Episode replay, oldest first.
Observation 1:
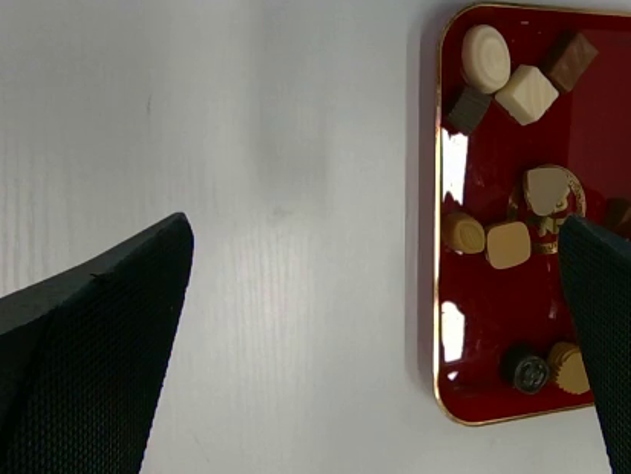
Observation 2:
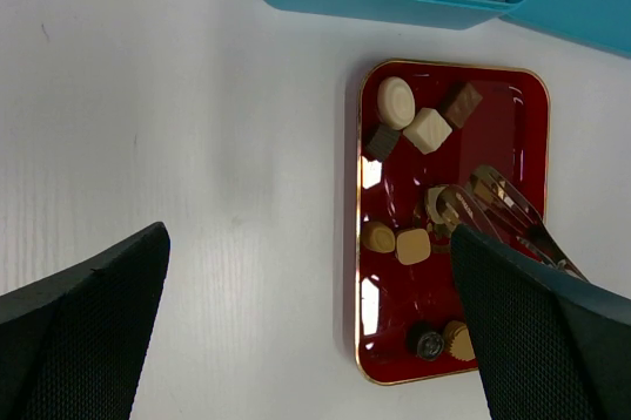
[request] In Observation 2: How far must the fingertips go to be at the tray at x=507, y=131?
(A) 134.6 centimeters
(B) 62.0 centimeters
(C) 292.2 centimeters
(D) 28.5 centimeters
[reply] D
